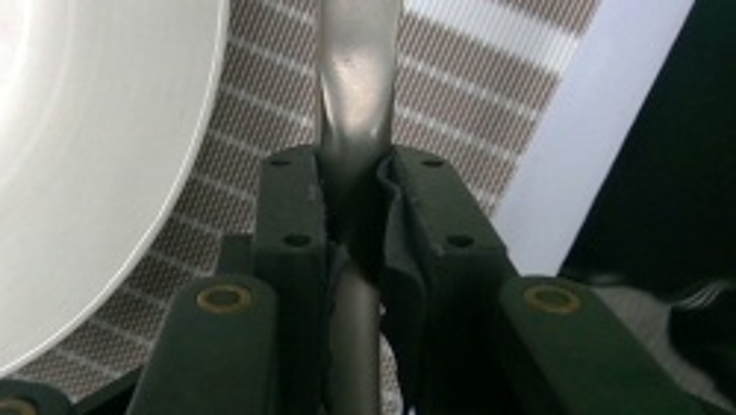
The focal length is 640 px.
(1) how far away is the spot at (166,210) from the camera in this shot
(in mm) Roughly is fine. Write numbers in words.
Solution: one hundred forty-one millimetres
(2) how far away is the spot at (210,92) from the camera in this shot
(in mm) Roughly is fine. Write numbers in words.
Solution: one hundred thirty-nine millimetres
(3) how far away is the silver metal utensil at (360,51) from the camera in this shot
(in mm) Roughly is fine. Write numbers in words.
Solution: ninety-six millimetres
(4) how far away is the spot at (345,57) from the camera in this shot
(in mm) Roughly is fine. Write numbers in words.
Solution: ninety-seven millimetres
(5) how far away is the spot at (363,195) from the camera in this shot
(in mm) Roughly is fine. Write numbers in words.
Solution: one hundred one millimetres
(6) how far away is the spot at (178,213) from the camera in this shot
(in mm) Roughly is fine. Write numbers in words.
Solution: one hundred seventy-nine millimetres
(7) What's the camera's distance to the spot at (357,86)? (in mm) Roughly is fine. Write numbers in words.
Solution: ninety-eight millimetres
